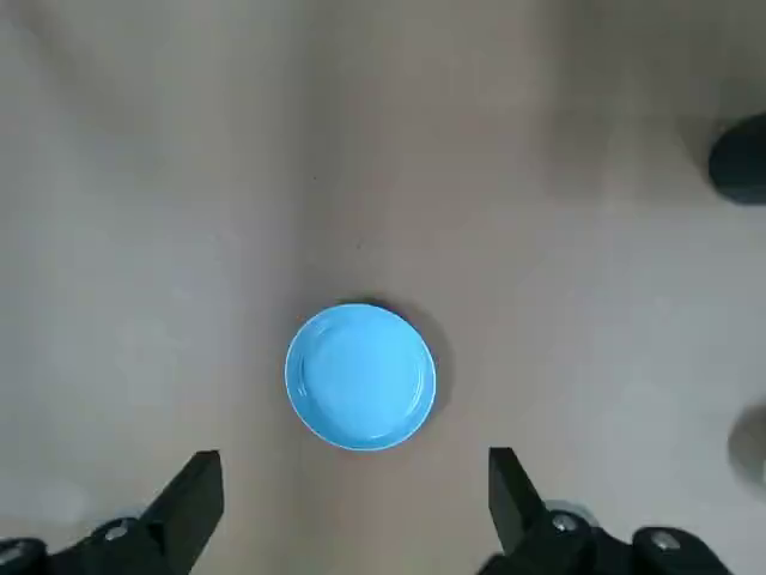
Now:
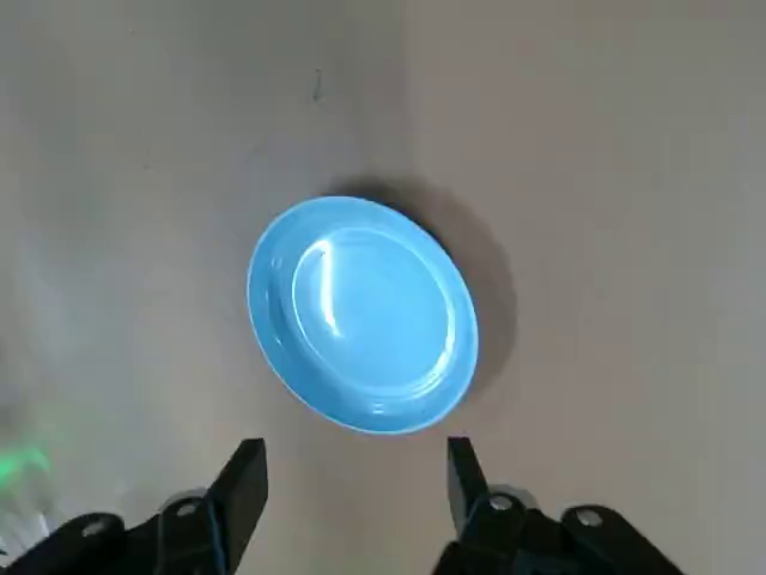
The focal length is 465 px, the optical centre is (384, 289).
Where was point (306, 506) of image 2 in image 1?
[286, 509]
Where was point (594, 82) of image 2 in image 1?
[504, 270]
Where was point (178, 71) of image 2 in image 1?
[269, 209]
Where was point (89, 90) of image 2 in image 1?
[188, 202]
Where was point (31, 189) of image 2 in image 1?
[98, 254]
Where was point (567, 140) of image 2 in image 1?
[490, 294]
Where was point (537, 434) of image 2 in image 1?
[458, 447]
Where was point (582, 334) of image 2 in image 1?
[487, 390]
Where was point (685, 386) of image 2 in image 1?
[533, 419]
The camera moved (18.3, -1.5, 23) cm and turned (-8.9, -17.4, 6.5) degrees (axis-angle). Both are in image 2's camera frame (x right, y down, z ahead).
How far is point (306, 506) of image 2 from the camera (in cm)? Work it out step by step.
Match in image 1: (286, 509)
Lens distortion: small
Corrected for the turn = (286, 509) rotated by (8.9, 17.4, -6.5) degrees = (450, 425)
Parallax in x = 450 - 306 = 144 px
Pixels from centre = 450 - 384 = 66 px
Depth = (focal length * move right - pixels from centre * move ahead) / parallax = (465 * 18.3 - 66 * 23) / 144 = (8509.5 - 1518) / 144 = 6991.5 / 144 = 48.6 cm
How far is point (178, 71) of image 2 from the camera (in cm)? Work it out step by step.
Match in image 1: (269, 209)
Lens distortion: small
Corrected for the turn = (269, 209) rotated by (8.9, 17.4, -6.5) degrees = (398, 141)
Parallax in x = 398 - 178 = 220 px
Pixels from centre = 398 - 384 = 14 px
Depth = (focal length * move right - pixels from centre * move ahead) / parallax = (465 * 18.3 - 14 * 23) / 220 = (8509.5 - 322) / 220 = 8187.5 / 220 = 37.2 cm
